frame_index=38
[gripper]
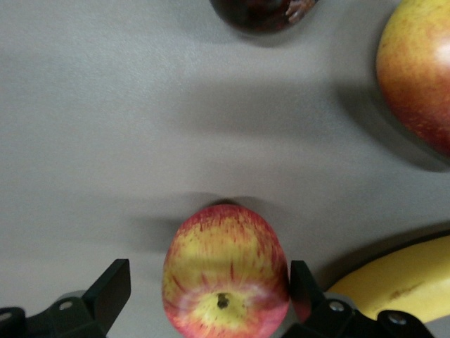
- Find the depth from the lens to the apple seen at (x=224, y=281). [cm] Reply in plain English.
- It's roughly 12.9 centimetres from the lens.
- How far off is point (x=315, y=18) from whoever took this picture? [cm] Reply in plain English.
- Roughly 15.5 centimetres.
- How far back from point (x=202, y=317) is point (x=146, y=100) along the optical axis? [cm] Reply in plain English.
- About 3.8 centimetres.
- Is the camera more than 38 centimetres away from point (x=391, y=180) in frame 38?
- No.
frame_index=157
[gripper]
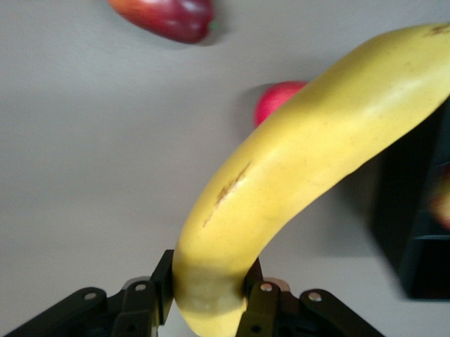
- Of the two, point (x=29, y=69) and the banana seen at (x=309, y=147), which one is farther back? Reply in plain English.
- The more distant is point (x=29, y=69).
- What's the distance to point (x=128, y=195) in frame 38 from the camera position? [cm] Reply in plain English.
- The camera is 18.8 centimetres from point (x=128, y=195) in frame 38.
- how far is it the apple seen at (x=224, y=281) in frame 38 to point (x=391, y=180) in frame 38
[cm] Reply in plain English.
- ~13.1 centimetres
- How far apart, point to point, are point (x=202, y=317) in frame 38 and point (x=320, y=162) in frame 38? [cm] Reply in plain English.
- Just about 11.6 centimetres.
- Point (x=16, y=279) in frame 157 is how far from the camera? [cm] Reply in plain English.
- 43.9 centimetres.
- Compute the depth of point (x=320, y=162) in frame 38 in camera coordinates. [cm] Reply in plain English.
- Around 17.9 centimetres.
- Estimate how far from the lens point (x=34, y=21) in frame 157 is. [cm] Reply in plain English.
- It's roughly 29.8 centimetres from the lens.
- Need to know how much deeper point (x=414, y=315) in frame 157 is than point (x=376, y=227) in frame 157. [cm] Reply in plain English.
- Approximately 8.9 centimetres.
